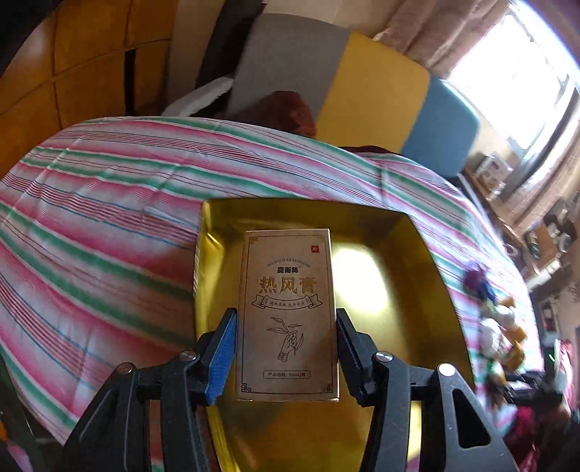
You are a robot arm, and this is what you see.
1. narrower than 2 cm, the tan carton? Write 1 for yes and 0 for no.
0
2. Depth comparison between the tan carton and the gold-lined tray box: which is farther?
The gold-lined tray box.
